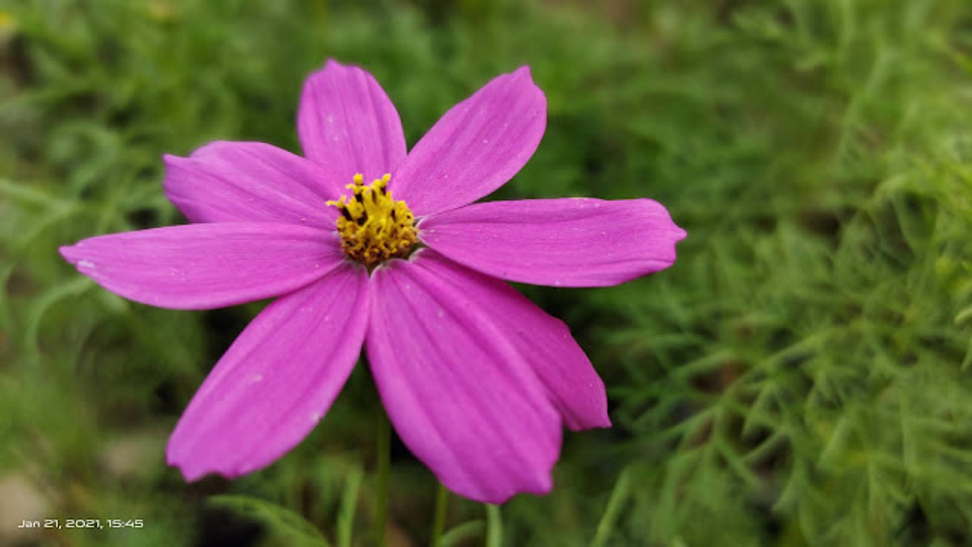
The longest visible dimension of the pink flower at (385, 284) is 67 millimeters.
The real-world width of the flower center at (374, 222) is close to 11 millimeters.
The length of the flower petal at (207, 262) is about 30 millimeters.
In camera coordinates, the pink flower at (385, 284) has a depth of 137 millimeters.
